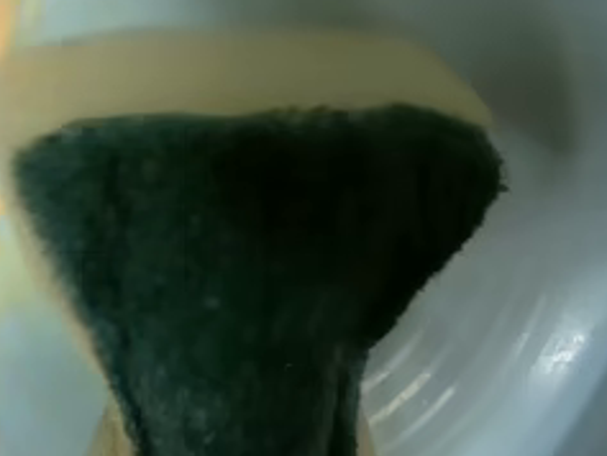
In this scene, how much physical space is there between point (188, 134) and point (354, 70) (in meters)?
0.030

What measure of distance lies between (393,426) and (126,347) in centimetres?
6.2

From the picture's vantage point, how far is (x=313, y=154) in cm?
9.0

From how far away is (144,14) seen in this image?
101 millimetres

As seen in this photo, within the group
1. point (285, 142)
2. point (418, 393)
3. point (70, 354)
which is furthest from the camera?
point (418, 393)

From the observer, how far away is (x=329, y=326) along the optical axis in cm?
9.2

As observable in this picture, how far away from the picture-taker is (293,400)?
92 millimetres

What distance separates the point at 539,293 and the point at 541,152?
25 millimetres

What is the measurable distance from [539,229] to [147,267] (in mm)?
69

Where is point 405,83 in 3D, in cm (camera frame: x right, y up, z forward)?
(1.4, 2.0, 11.3)

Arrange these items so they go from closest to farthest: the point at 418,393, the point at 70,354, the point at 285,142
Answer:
the point at 285,142 → the point at 70,354 → the point at 418,393

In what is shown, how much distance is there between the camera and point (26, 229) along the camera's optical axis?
104 millimetres

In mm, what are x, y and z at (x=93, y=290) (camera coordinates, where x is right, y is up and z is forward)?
(-22, -7, 91)

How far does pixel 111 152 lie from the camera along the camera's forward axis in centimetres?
9.0

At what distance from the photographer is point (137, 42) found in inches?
3.99

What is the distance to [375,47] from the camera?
0.112 meters

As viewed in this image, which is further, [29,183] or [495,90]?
[495,90]

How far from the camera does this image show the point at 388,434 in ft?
0.460

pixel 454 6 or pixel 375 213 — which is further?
pixel 454 6

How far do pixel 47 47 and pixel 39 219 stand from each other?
0.065ft

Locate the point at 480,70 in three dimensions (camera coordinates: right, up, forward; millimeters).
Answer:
(26, 23, 118)

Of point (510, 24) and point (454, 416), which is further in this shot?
point (454, 416)
